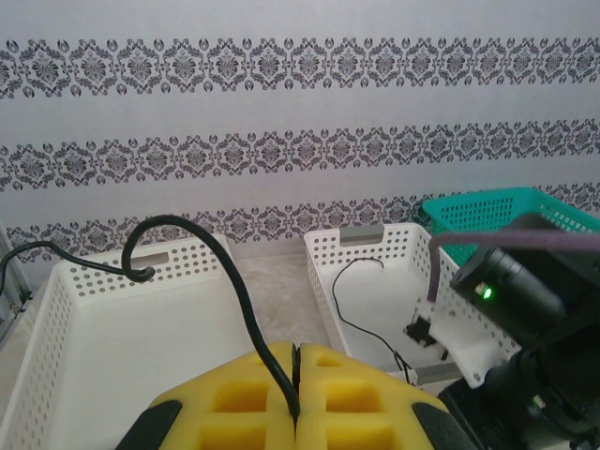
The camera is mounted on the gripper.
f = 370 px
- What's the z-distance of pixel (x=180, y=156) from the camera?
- 0.578 meters
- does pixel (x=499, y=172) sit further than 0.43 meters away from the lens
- yep
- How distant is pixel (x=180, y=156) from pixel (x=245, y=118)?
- 0.117 meters
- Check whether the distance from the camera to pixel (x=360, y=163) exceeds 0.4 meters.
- yep
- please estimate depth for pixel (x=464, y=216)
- 0.698 meters
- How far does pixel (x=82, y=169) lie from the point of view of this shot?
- 0.559 meters
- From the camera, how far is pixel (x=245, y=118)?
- 0.568 meters
